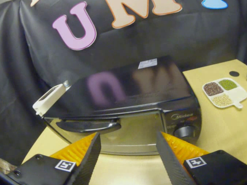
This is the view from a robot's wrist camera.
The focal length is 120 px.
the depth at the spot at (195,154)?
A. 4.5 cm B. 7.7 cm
B
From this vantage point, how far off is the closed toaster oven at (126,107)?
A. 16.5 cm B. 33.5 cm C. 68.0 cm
A
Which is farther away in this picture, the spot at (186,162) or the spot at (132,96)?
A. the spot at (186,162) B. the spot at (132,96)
B
